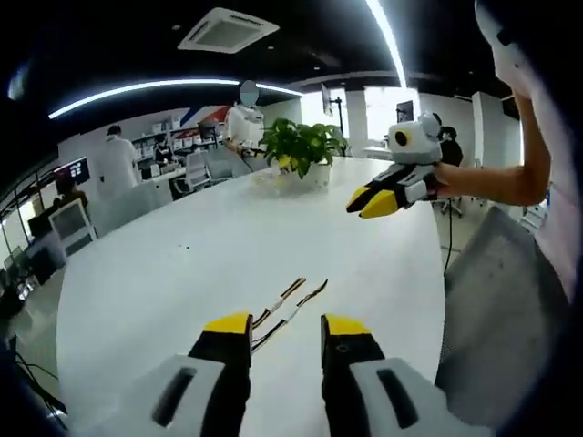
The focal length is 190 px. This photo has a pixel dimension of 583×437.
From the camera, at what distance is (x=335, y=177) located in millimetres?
1022

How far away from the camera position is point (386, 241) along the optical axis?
41.8cm

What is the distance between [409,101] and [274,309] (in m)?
2.995

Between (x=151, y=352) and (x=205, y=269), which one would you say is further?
(x=205, y=269)

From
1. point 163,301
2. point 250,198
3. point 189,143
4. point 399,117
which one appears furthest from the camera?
point 189,143

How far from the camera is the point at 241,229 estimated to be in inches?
21.52

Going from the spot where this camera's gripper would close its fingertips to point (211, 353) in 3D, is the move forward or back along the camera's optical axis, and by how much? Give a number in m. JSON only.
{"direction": "back", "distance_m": 0.061}

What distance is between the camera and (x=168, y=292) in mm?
318

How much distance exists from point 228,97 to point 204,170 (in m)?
3.870

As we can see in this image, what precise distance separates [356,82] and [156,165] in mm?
6046

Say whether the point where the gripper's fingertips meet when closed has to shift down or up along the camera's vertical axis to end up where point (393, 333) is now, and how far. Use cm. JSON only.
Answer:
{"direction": "down", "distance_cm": 9.9}

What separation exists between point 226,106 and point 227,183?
5.792 meters

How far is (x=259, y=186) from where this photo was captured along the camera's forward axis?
39.65 inches

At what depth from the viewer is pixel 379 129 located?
166.13 inches

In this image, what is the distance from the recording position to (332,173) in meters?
1.142

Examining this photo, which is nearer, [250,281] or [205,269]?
[250,281]

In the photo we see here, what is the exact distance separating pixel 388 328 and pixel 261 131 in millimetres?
1597

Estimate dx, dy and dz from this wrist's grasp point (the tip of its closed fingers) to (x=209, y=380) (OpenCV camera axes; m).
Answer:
(-0.025, 0.002, -0.079)

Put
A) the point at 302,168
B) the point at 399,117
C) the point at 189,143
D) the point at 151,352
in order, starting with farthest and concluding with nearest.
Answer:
1. the point at 189,143
2. the point at 399,117
3. the point at 302,168
4. the point at 151,352

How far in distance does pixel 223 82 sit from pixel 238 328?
5.277 m

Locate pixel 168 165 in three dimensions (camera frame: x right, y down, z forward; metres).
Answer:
(-2.956, -1.464, 3.750)

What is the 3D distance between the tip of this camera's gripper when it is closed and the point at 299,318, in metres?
0.163

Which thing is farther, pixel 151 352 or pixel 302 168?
pixel 302 168

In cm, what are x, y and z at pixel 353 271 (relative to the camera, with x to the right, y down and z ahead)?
(11.8, 8.6, 34.3)

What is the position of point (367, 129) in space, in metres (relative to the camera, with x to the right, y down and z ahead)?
(2.050, -2.599, 4.411)

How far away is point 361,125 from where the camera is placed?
447.6cm

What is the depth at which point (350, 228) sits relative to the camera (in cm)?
49.5
